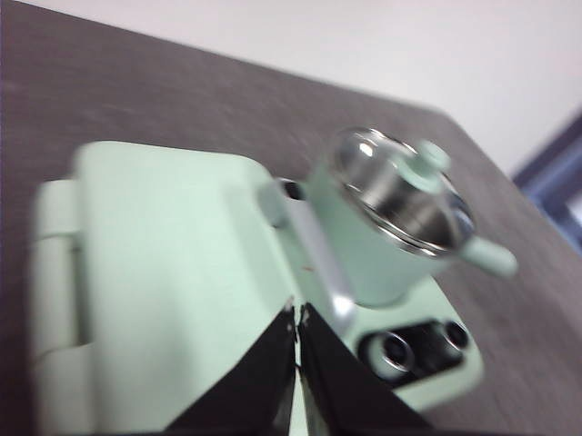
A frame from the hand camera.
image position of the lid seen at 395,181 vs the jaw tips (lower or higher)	higher
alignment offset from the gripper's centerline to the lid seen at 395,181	right 86 millimeters / down 27 millimeters
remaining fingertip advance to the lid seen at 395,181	251 millimeters
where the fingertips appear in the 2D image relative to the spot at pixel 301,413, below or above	above
